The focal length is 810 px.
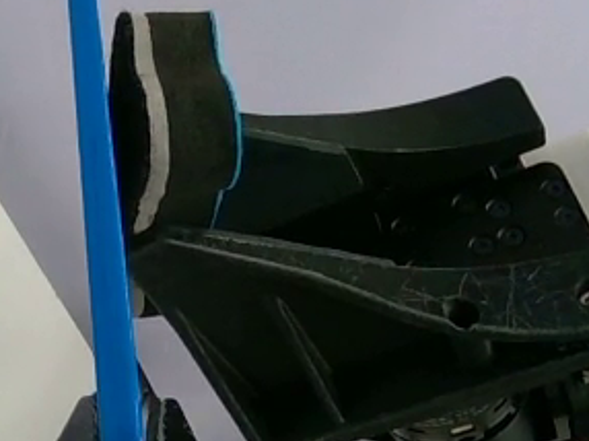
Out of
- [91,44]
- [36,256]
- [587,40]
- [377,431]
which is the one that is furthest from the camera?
[36,256]

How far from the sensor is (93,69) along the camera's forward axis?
0.486 ft

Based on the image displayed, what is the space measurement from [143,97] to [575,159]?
0.469ft

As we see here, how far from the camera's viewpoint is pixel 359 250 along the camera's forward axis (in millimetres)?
246

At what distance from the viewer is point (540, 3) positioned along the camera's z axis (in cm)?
74.5

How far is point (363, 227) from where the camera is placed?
0.799 feet

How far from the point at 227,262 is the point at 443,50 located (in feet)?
2.038

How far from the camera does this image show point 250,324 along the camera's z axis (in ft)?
0.637

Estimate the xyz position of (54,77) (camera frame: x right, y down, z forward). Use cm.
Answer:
(-23.4, -14.0, 78.7)

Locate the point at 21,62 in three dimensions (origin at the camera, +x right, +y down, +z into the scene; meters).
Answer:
(-0.267, -0.154, 0.784)

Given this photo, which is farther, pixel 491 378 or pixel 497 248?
pixel 497 248

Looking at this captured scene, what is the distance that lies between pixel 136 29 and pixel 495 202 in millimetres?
119

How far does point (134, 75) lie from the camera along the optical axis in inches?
6.36

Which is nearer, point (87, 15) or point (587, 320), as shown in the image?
point (87, 15)

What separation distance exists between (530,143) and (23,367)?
58.3cm

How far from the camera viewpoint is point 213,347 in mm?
199

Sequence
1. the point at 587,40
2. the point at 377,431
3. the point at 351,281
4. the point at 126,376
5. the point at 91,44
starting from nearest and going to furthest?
the point at 126,376 < the point at 91,44 < the point at 351,281 < the point at 377,431 < the point at 587,40

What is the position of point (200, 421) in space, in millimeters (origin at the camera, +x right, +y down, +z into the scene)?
(-107, 231, 911)

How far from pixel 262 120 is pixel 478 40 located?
0.580 m

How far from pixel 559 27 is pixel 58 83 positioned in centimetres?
45.4

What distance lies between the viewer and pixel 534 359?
206 millimetres

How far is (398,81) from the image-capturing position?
2.533 feet

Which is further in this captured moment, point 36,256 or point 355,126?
point 36,256
